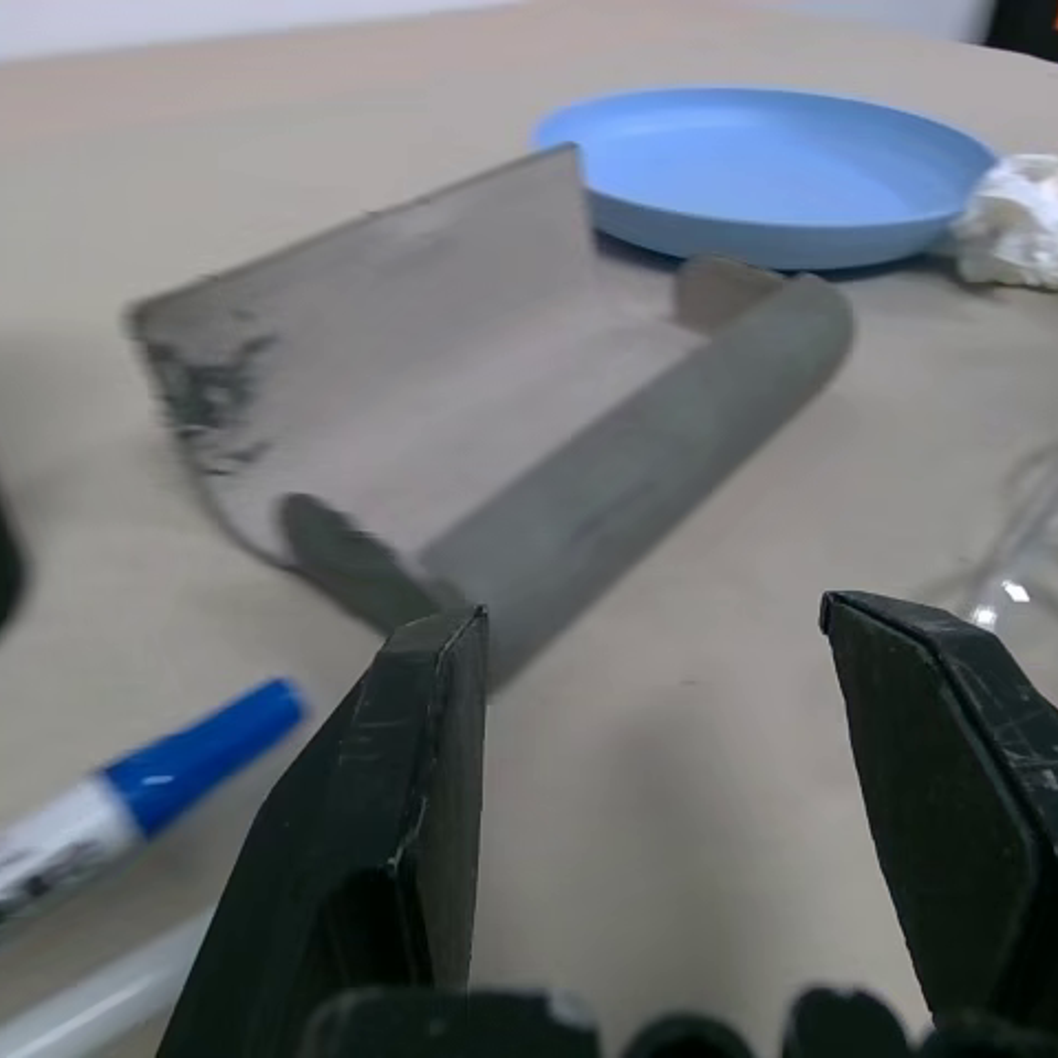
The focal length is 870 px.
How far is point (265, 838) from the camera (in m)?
0.065
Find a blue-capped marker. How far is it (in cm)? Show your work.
Pixel: (76, 816)
Endpoints: (48, 803), (93, 873)
Size in pixels = √((93 − 48)² + (873 − 803)²) = 83 px
True size ≈ 1.2 cm
Distance = focal length × true size / size in pixels = 870 × 1.2 / 83 = 12.6 cm
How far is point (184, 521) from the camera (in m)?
0.180
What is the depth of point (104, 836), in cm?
11.9
